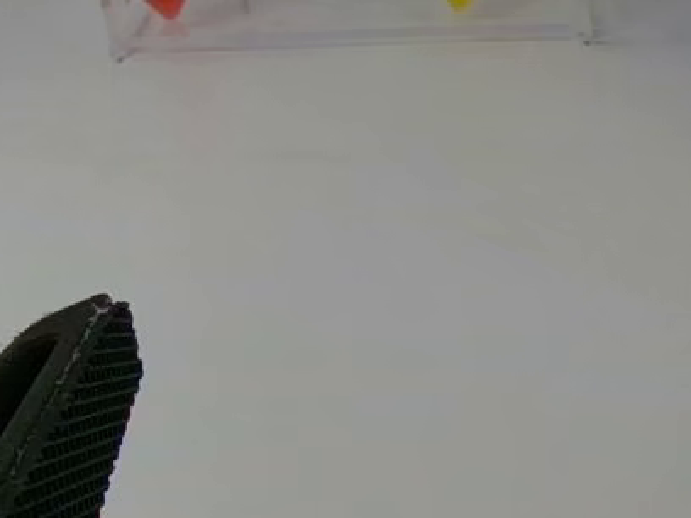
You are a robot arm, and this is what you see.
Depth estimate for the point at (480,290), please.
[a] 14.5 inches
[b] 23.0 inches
a

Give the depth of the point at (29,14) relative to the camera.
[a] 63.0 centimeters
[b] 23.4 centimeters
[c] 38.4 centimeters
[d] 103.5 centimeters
a

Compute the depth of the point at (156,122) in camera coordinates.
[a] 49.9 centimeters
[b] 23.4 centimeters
a

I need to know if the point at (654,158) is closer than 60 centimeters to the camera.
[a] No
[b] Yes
b

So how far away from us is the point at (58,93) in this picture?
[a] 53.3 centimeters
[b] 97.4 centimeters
a

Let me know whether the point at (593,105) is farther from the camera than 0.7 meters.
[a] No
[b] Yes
a

